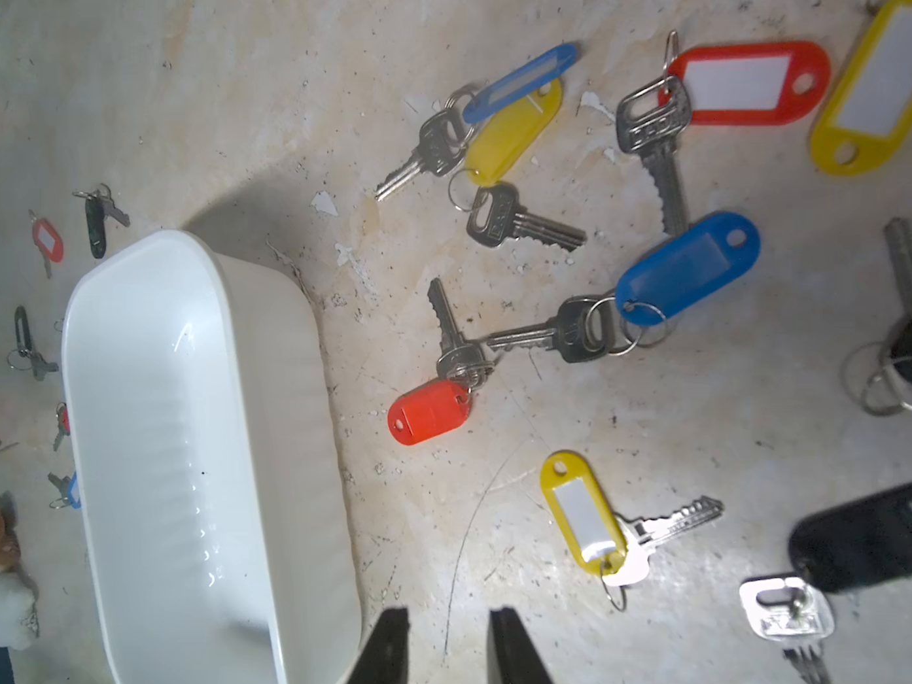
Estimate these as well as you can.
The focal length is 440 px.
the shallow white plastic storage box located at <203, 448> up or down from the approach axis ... down
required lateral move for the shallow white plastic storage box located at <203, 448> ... left
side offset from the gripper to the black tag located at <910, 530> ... 5.7 in right
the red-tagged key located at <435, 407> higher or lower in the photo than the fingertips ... higher
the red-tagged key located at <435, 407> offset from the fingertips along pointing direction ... 4.7 in
